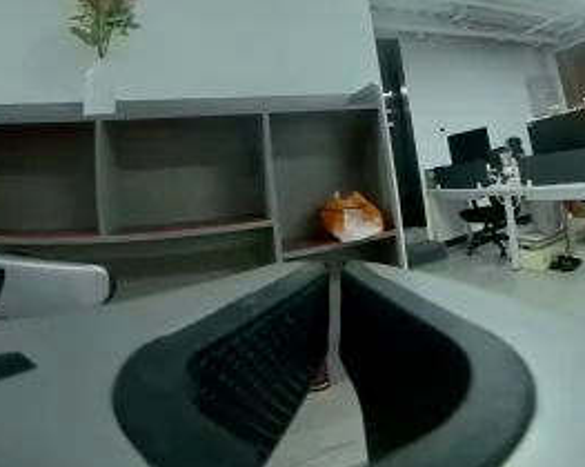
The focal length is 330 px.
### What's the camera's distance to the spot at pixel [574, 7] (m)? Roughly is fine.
~3.03 meters

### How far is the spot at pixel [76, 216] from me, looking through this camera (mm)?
~707 millimeters

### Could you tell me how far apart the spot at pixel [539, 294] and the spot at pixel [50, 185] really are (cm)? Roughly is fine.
~302 centimeters

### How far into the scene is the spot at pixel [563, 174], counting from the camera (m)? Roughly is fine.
~2.18 meters

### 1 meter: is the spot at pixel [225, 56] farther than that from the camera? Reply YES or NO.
NO

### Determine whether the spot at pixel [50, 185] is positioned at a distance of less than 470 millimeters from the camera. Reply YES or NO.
NO

